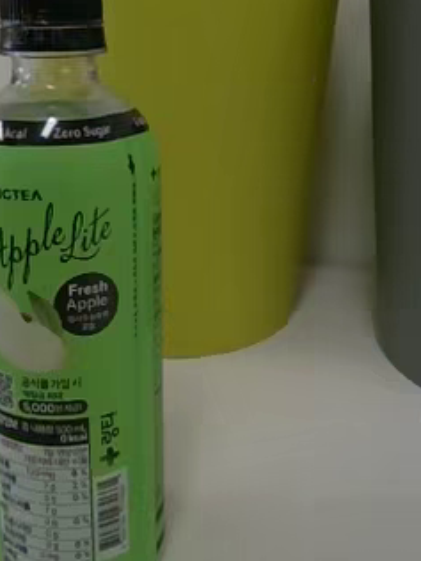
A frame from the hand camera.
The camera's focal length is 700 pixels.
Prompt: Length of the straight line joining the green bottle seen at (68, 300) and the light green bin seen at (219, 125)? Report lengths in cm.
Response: My estimate is 17.3 cm.

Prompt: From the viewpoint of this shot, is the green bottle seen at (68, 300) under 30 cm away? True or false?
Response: true

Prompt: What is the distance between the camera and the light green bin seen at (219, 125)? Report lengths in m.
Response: Close to 0.344 m.

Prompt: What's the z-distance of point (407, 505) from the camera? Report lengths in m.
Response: Depth: 0.302 m.

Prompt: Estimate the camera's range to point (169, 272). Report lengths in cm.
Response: Around 38.1 cm.

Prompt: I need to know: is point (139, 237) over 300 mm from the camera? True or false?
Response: false

